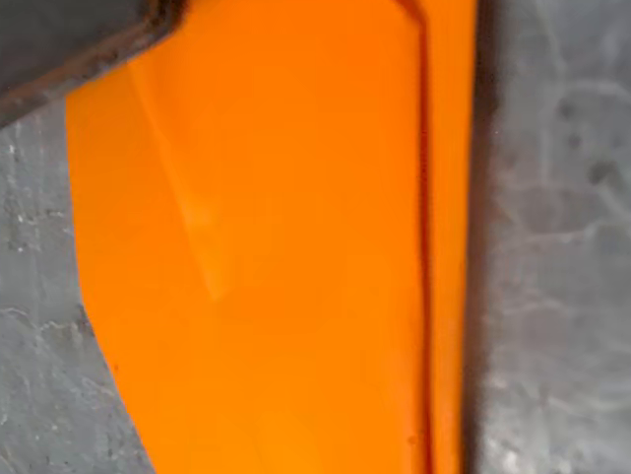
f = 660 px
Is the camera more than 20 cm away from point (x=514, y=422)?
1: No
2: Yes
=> 1
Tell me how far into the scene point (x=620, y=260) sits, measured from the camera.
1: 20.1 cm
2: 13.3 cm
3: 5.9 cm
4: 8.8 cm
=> 3
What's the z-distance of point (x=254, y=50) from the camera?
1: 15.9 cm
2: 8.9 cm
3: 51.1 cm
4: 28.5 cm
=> 2
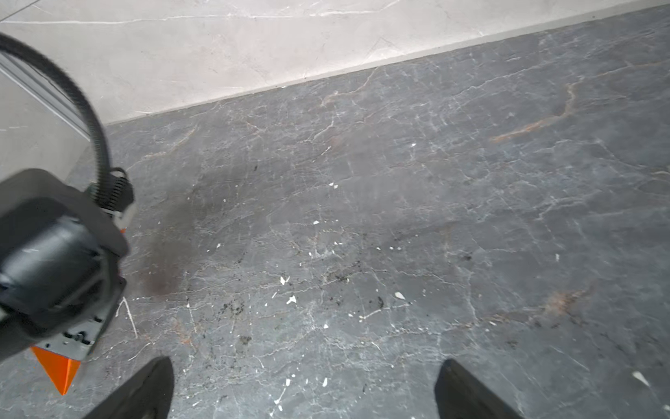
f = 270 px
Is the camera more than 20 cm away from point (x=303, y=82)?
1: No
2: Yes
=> 2
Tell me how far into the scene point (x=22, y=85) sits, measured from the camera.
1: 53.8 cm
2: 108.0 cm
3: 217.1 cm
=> 1
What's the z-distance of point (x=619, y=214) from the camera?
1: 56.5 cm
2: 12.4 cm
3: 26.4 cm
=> 3
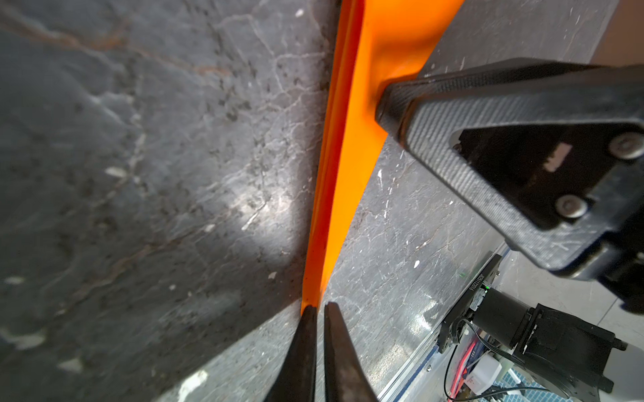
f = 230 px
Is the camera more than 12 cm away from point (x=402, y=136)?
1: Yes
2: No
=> 2
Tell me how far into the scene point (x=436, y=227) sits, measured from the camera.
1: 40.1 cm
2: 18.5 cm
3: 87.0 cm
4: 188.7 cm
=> 2
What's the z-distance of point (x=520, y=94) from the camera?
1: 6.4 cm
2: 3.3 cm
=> 1
